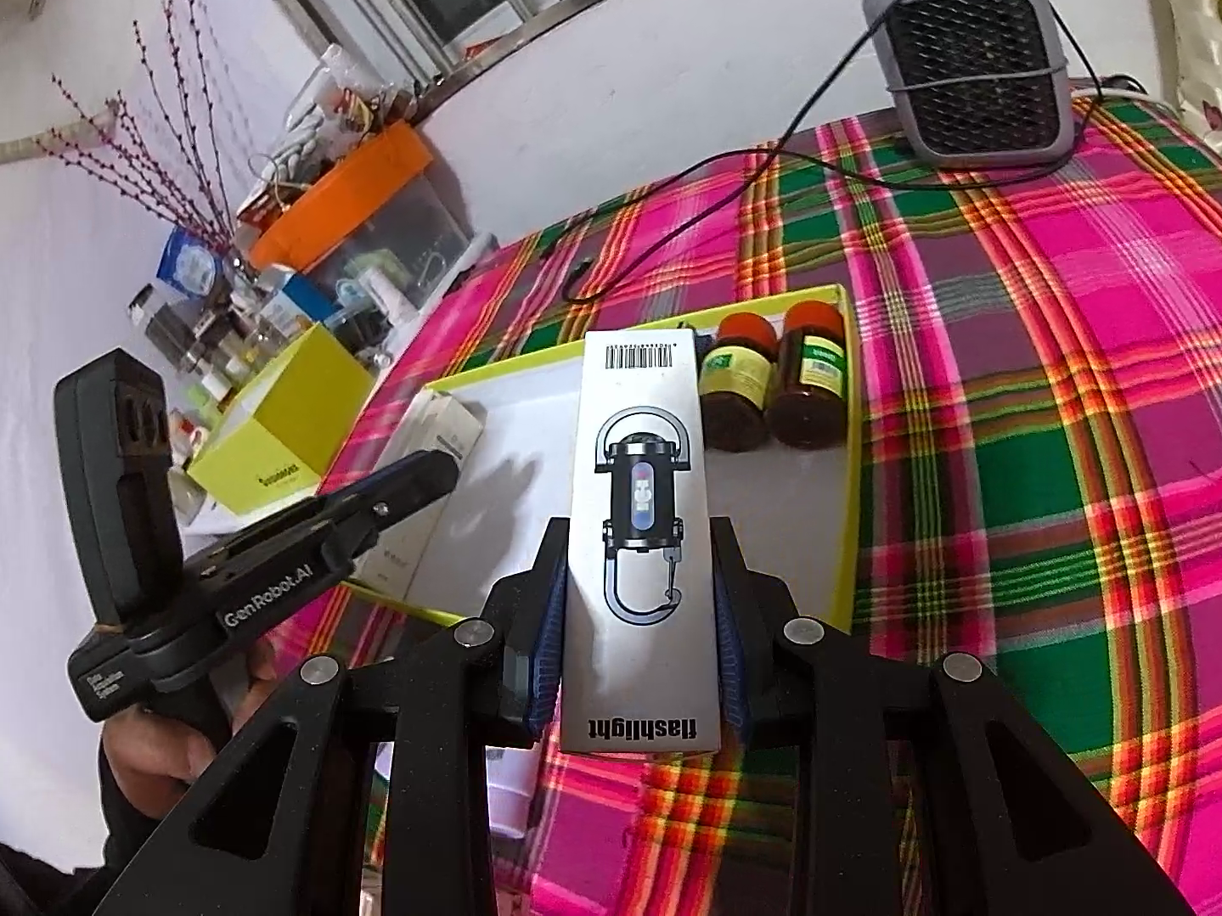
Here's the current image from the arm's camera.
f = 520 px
(1) Would you advise leaving a bigger empty area for the orange lid at 363,182 than for the white flashlight box at 641,668 on a desk? Answer in JSON.
Solution: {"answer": "yes"}
(2) On a crowded shelf, which would be harder to squeeze into a gap, the orange lid at 363,182 or the white flashlight box at 641,668? Answer in JSON.
Solution: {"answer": "the orange lid"}
(3) Which way does the orange lid at 363,182 travel if it's shoved inward, toward the photo's middle, right or left? Answer in JSON.
Solution: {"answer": "right"}
